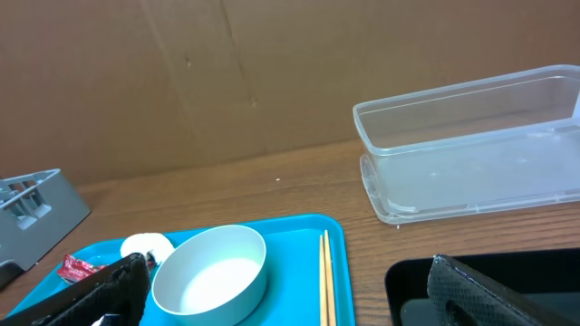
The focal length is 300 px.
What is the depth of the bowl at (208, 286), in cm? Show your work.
Actual size ~ 11.7 cm
Opposite edges: (155, 275), (265, 275)
Size in the image = 265 - 155 = 110 px
Depth = focal length * actual size / size in the image = 300 * 11.7 / 110 = 31.9 cm
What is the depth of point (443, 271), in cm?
8.6
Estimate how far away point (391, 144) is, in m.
0.491
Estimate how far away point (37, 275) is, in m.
0.445
